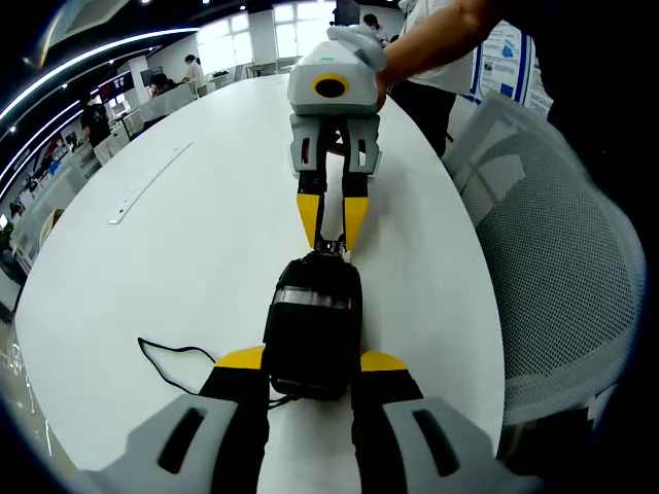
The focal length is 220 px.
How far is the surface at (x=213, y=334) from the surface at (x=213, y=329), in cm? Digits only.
0.5
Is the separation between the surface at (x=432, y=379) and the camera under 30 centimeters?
yes
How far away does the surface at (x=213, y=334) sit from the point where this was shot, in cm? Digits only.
16.5
